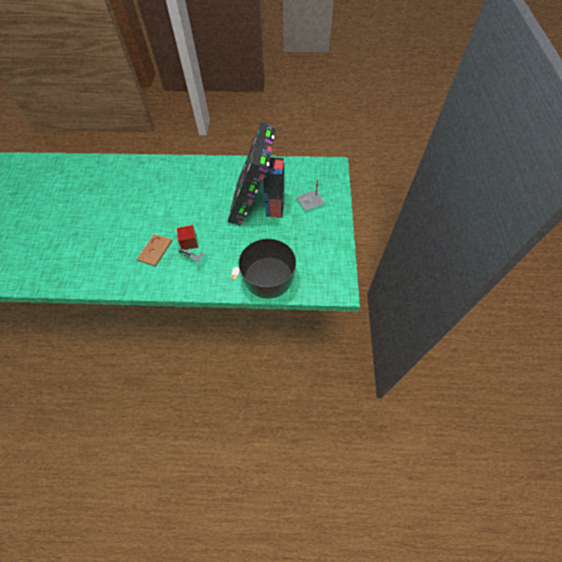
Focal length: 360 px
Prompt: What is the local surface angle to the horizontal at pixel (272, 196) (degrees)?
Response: 90

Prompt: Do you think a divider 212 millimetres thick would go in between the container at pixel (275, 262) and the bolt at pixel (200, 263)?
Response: No

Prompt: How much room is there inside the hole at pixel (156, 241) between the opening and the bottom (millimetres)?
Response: 5

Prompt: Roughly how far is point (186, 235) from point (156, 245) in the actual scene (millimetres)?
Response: 100

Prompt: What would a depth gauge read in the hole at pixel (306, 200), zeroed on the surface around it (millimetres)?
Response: 13

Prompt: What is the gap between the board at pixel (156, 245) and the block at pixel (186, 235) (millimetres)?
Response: 22

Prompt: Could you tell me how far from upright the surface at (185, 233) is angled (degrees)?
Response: 89

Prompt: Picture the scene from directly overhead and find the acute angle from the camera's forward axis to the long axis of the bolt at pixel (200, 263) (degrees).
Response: 62

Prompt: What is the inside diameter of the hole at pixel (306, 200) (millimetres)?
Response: 28

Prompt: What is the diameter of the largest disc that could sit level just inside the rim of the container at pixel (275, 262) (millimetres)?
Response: 136

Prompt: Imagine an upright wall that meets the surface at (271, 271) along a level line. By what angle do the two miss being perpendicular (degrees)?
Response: 0

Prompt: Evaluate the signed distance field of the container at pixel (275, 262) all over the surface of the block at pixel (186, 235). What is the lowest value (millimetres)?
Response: 146

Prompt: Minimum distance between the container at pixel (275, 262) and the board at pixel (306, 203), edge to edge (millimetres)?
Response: 168

